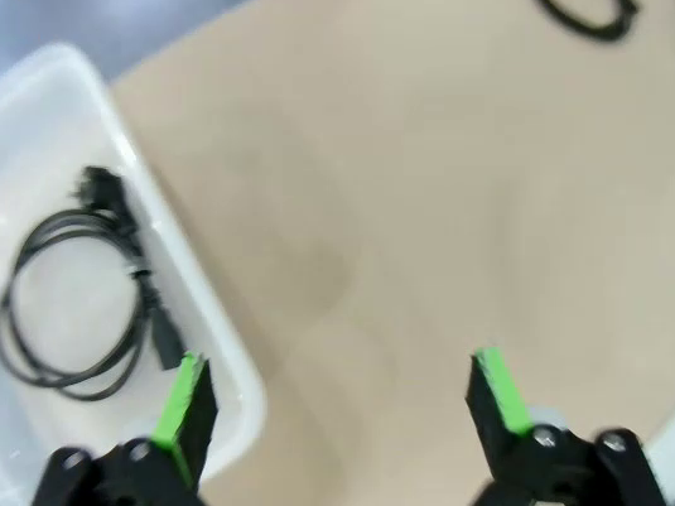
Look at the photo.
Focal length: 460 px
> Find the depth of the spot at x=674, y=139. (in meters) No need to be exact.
0.41
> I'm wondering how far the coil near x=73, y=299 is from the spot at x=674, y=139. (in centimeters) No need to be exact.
64
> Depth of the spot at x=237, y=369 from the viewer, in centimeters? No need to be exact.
25
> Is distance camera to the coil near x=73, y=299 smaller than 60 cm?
Yes.
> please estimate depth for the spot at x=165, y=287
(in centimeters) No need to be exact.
36
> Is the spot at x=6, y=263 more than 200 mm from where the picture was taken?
Yes.
